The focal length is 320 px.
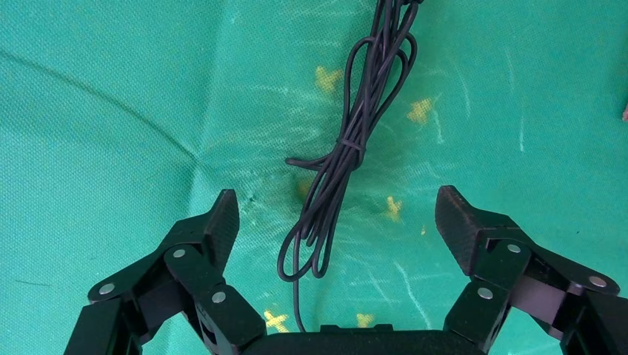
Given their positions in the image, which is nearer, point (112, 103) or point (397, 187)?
point (112, 103)

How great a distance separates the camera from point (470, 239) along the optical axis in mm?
118

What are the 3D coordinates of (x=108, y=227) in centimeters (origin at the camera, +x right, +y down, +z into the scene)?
(-11.2, 2.5, 17.2)

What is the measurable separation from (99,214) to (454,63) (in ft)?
0.685

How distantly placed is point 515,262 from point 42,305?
0.228m

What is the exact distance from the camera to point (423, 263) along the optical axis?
20.9 centimetres

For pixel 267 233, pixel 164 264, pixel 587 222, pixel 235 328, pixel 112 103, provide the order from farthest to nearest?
pixel 587 222
pixel 267 233
pixel 112 103
pixel 164 264
pixel 235 328

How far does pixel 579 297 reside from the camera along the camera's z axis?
0.088m

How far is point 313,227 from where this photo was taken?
0.184 meters

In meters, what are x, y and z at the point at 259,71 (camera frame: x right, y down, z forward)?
(-0.028, -0.055, 0.162)

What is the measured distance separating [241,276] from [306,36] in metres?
0.140

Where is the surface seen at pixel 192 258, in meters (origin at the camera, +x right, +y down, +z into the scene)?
(-0.038, 0.024, 0.098)

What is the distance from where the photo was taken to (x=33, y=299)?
0.570 ft

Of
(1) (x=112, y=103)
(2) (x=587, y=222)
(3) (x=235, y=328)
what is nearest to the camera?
(3) (x=235, y=328)

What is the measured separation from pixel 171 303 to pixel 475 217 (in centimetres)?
10.9

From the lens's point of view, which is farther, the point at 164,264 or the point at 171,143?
the point at 171,143

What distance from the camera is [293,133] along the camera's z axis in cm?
17.4

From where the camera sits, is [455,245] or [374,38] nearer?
[455,245]

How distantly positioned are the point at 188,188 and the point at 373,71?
11.6 centimetres

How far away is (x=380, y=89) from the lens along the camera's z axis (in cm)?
16.6

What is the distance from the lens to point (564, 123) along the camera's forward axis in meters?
0.202

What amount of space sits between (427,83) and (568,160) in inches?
4.51

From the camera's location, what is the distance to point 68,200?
165 mm
